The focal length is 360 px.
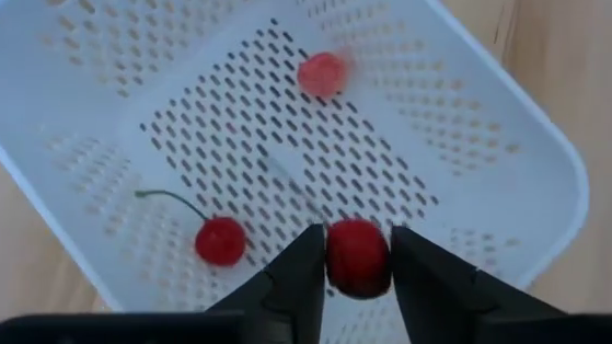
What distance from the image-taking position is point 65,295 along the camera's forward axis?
0.198m

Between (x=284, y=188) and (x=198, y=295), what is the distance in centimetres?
6.9

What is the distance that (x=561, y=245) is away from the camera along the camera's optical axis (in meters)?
0.106

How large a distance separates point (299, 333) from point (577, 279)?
194 mm

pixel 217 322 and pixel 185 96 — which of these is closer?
pixel 217 322

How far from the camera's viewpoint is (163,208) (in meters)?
0.192

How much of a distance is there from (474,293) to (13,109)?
18.8 centimetres

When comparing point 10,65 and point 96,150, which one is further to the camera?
point 96,150

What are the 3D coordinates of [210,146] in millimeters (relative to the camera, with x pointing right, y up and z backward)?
(-53, 14, -202)

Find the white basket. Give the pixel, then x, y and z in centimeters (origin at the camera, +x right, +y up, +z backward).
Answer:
(520, 147), at (7.7, 0.9, -12.2)

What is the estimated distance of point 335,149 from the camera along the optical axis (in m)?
0.198

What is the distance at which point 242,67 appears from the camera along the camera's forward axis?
0.208 m

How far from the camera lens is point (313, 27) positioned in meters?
0.193

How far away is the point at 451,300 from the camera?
64mm

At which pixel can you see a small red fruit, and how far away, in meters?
(356, 258), 0.093 meters

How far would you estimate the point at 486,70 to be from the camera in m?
0.116

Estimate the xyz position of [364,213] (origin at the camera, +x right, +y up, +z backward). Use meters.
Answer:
(0.032, -0.022, -0.192)

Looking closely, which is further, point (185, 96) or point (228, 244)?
point (185, 96)

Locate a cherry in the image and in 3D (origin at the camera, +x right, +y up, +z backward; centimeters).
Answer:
(221, 242), at (-4.3, -3.6, -18.2)

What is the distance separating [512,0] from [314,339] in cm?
22.5
